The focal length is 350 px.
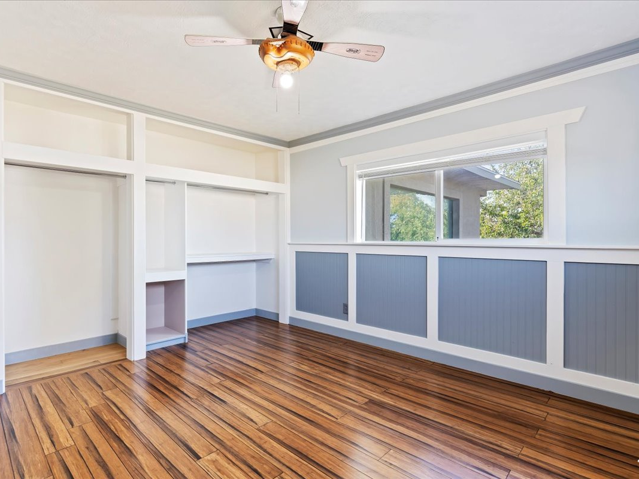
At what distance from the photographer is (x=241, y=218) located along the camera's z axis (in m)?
5.18

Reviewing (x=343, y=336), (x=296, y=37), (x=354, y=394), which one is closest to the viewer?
(x=296, y=37)

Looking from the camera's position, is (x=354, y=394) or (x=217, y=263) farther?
(x=217, y=263)

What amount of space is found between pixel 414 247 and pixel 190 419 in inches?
102

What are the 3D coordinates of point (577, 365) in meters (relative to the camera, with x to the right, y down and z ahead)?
(1.99, 0.97, 2.78)

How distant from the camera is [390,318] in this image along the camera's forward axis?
3901 mm

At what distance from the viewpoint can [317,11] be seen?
2.11m

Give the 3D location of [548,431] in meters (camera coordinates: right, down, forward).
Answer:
(1.47, 1.24, 2.31)

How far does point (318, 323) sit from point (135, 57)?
3486 mm

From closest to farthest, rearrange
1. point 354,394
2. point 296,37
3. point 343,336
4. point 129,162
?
point 296,37 < point 354,394 < point 129,162 < point 343,336

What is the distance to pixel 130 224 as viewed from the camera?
136 inches

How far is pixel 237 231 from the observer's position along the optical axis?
5.12 metres

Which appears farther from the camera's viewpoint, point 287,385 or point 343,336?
point 343,336

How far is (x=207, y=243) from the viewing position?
15.6ft

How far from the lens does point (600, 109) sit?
8.85ft

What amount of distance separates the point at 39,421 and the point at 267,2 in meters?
3.07

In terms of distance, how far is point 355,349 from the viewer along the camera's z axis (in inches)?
153

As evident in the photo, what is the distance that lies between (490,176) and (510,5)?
5.05 ft

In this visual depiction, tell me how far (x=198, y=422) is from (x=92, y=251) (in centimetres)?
243

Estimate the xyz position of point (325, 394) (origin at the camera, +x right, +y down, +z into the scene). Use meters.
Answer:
(0.04, 1.23, 2.79)

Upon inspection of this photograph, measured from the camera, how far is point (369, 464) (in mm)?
1948

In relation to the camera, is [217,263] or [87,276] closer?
[87,276]

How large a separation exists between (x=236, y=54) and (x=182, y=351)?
2965 mm
